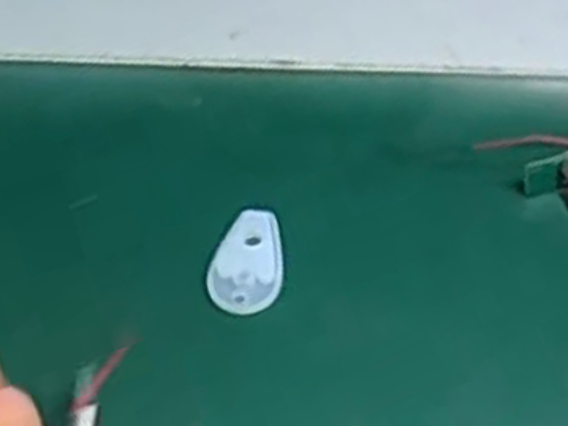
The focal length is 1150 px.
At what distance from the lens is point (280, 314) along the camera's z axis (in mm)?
353

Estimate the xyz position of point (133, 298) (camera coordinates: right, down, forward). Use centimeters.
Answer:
(-4.5, 2.6, 35.0)

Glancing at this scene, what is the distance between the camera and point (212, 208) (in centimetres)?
36.6

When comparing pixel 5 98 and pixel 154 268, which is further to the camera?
pixel 5 98

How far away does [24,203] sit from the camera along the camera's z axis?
36.3 centimetres

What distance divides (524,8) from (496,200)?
0.09 metres

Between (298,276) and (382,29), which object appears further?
(382,29)

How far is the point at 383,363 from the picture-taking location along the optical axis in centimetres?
34.5

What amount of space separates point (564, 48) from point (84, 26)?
17.2cm

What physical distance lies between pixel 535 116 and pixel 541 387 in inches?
3.73

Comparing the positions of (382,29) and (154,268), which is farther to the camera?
(382,29)

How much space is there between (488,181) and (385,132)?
3.9 cm

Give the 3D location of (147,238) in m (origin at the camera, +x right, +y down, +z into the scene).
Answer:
(-0.042, 0.008, 0.359)

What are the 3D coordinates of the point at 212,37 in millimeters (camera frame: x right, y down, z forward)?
(-25, -62, 410)

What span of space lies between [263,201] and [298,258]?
0.02 m

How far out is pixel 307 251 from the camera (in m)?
0.36

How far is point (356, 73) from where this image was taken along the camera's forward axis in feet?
1.30

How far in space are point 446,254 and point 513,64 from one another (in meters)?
0.08

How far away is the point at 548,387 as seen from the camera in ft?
1.11

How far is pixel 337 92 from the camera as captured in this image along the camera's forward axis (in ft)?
1.29

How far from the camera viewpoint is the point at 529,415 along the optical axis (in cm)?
33.3
